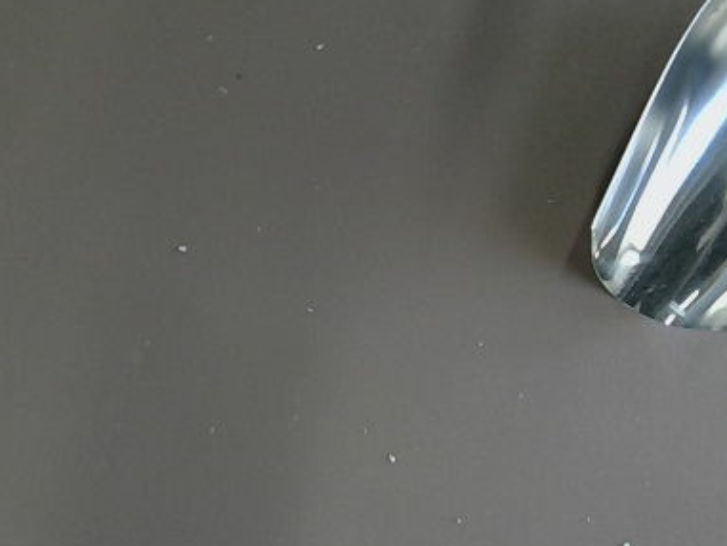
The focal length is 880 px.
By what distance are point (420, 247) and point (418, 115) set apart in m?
0.05

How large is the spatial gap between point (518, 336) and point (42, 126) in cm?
20.2

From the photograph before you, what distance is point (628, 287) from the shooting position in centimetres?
33.7

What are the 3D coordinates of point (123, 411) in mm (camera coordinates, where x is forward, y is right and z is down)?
(355, -94, 55)

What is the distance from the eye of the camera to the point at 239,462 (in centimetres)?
35.2

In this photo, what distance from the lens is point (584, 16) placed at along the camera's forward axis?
1.146ft

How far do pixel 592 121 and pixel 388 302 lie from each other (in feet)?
0.35

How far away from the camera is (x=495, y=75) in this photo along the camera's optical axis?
0.35m

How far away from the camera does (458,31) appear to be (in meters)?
0.35

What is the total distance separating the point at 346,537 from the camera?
0.35 m

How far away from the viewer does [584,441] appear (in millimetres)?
346

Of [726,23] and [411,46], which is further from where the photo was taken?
[411,46]

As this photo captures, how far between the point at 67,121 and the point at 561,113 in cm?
19.2

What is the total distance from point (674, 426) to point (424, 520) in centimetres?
10.8

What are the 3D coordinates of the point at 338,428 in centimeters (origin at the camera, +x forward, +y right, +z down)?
(35.1, -1.0, 6.2)

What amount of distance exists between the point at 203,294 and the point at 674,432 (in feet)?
0.64

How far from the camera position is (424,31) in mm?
352

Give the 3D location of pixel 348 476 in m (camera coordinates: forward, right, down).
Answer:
(0.350, -0.006, 0.081)

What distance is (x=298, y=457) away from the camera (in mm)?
351

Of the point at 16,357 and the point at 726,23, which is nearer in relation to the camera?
the point at 726,23
